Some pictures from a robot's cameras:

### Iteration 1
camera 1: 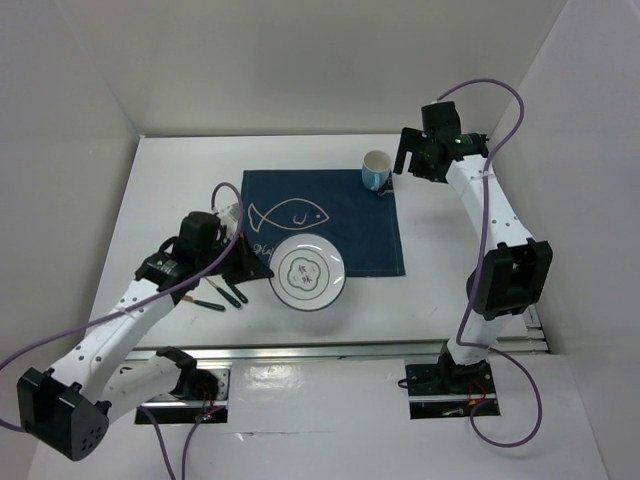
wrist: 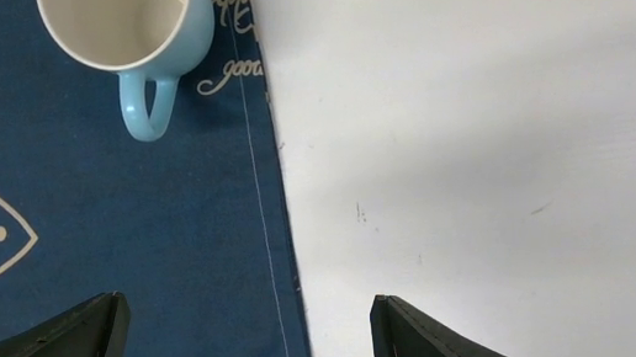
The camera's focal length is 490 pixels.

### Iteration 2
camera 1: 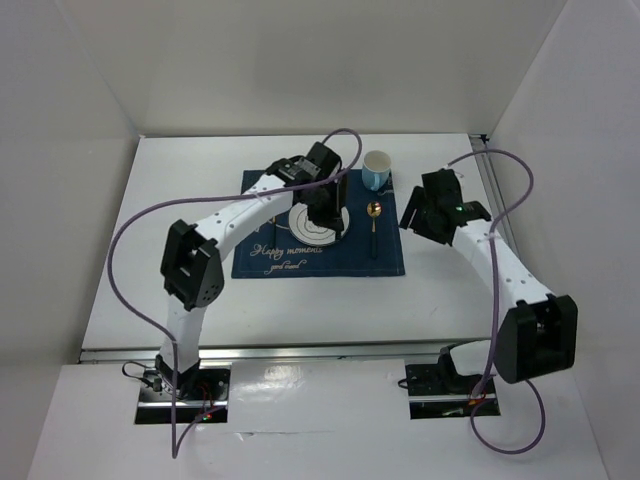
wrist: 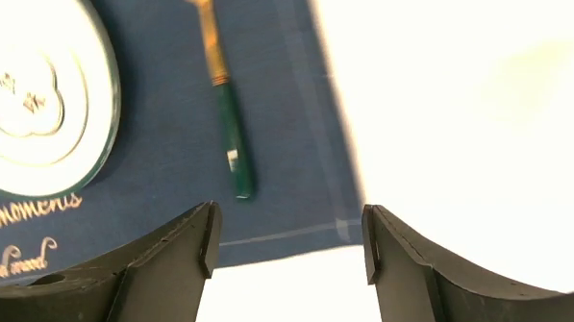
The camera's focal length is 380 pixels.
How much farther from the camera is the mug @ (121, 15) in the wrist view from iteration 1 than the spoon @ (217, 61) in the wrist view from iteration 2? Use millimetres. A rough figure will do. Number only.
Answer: 63
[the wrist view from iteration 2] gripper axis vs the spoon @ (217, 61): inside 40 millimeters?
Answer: no
